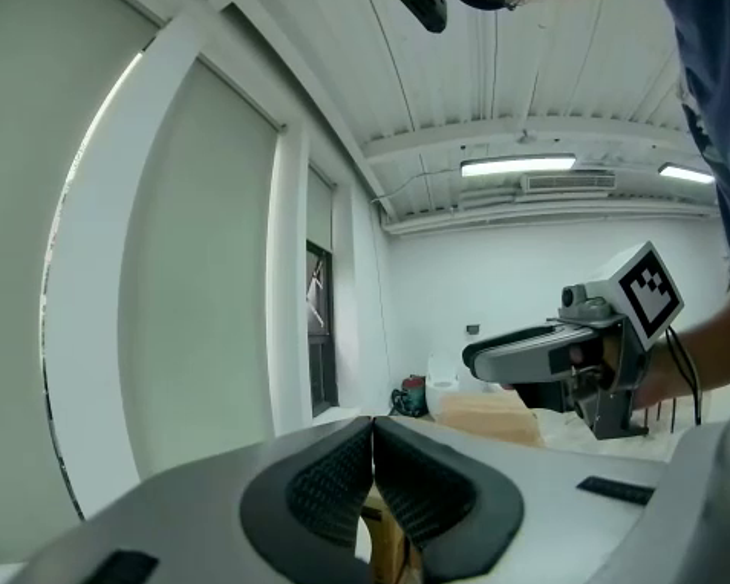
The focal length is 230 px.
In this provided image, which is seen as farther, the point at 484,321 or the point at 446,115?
the point at 484,321

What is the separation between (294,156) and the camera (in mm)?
1328

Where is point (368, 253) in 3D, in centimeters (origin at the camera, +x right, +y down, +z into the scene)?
(3.1, -40.3, 236.1)

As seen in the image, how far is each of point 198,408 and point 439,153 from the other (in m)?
2.754

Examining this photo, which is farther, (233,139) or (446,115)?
(446,115)

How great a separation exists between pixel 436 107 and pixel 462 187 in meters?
1.334

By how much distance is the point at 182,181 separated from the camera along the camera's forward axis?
2.544 feet

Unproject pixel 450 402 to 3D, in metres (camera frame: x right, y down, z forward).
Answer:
(0.487, 0.627, 1.175)

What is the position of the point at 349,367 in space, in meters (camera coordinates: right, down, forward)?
(-0.131, 0.642, 1.884)

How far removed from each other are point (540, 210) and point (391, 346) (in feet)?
8.596

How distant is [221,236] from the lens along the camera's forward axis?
3.193 feet

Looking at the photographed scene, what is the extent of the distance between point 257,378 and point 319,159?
1.710 metres

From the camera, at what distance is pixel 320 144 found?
161.9 centimetres

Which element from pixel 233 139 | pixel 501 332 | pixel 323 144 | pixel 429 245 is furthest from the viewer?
pixel 429 245

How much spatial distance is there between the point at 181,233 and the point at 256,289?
481mm

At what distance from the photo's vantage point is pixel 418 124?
5.816 ft

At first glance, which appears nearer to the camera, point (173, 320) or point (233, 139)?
point (173, 320)

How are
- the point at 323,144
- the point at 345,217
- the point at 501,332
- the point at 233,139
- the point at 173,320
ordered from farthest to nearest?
the point at 501,332 → the point at 345,217 → the point at 323,144 → the point at 233,139 → the point at 173,320

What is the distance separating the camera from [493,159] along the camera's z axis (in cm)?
179.3

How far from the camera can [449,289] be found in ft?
10.058

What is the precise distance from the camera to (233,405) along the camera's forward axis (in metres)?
0.928

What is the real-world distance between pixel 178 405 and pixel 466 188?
3.394 meters

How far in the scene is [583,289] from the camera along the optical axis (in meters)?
0.168
